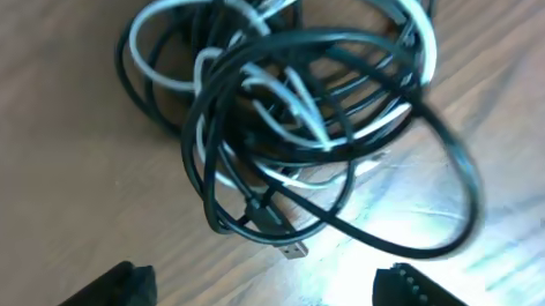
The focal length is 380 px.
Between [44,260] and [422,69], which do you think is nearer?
[422,69]

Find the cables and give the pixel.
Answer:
[286,117]

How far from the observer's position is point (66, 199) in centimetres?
22.7

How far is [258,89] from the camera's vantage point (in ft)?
0.660

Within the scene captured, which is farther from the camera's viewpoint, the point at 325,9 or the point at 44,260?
the point at 44,260

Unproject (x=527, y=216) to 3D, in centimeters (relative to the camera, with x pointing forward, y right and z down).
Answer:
(20.8, 14.0, 3.5)

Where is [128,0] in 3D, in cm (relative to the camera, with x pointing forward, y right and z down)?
(21.6, -8.4, -8.9)

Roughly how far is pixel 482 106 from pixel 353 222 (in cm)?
9.5

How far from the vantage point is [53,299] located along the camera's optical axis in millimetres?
232

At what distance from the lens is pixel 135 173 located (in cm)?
22.2

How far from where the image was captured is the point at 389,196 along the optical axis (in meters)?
0.212

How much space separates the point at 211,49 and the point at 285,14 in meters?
0.046

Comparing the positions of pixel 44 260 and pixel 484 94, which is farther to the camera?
pixel 44 260

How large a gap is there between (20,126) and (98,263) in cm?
9.7

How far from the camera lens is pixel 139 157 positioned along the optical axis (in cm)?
22.2

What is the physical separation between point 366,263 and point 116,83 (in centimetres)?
18.0

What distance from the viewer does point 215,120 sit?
17.5 cm

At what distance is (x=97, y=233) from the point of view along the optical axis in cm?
22.6
